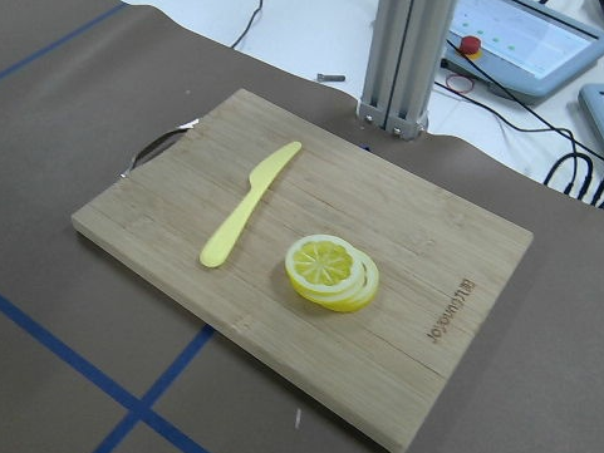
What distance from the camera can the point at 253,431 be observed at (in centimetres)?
39.8

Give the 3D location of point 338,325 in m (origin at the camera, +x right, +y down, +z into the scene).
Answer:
(0.028, 0.076, 0.442)

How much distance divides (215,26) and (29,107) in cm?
40.5

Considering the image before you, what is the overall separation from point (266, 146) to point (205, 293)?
0.18m

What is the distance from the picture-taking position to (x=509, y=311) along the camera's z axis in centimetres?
47.9

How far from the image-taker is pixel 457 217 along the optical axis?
52.4cm

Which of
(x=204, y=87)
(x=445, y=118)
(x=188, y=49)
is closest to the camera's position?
(x=204, y=87)

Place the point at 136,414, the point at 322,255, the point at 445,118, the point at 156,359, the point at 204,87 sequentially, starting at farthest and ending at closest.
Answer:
the point at 445,118 → the point at 204,87 → the point at 322,255 → the point at 156,359 → the point at 136,414

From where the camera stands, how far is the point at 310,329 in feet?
1.44

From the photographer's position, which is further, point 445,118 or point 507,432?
point 445,118

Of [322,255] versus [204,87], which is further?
[204,87]

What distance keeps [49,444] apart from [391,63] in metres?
0.43

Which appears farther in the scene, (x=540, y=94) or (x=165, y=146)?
(x=540, y=94)

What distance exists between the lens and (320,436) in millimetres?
400

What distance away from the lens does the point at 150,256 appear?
18.58 inches

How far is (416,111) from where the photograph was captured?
0.58 m

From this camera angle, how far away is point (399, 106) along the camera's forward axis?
586 millimetres

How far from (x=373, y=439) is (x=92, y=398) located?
200 millimetres

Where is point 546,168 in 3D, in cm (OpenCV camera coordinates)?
(30.4, -7.2, 74.0)

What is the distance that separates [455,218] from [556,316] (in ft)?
0.38

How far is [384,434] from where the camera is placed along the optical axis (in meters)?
0.39

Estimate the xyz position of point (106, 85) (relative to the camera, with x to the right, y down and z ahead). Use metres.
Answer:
(-0.218, -0.157, 0.642)

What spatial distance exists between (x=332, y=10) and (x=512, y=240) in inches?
24.27
